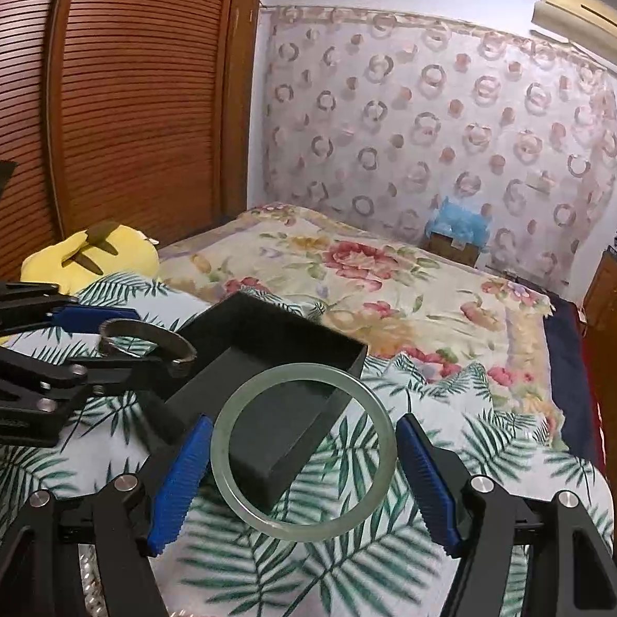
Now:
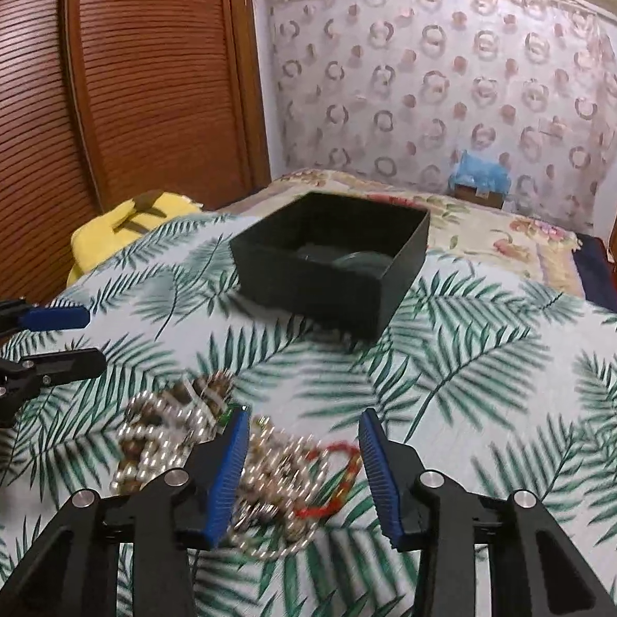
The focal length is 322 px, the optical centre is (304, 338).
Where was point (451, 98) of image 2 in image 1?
[440, 141]
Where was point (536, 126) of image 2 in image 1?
[523, 179]
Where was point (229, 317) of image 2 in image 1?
[129, 445]
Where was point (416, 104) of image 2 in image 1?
[403, 144]
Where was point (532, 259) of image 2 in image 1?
[499, 327]
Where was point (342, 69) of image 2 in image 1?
[334, 100]
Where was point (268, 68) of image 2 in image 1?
[261, 89]
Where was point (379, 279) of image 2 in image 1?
[265, 477]
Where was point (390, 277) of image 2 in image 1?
[285, 463]
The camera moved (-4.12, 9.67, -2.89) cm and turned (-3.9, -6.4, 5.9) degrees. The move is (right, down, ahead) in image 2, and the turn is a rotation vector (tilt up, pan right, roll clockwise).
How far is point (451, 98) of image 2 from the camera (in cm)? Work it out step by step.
Match in image 1: (440, 141)
Lens distortion: too large to triangulate
Estimated depth ≈ 134.3 cm
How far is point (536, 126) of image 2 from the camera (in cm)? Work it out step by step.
Match in image 1: (523, 179)
Lens distortion: too large to triangulate
Estimated depth ≈ 117.3 cm
